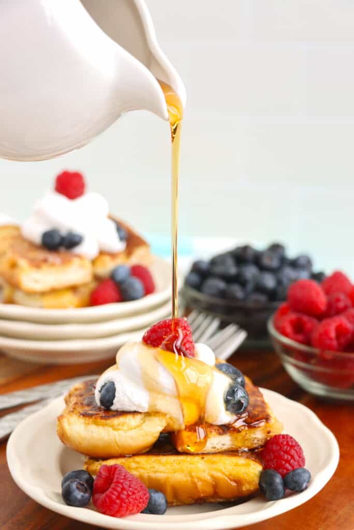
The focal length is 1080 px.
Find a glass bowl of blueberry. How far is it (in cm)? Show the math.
Position in the image: (245, 285)
Edge pixels: (185, 299), (322, 272)
Apparent size = sqrt((322 - 185)^2 + (299 - 272)^2) = 140 px
Actual size: about 11.0 cm
Depth = focal length * actual size / apparent size = 1080 * 11.0 / 140 = 84.9 cm
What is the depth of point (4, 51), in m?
0.50
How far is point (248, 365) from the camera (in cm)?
79.2
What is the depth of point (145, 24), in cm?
53.7
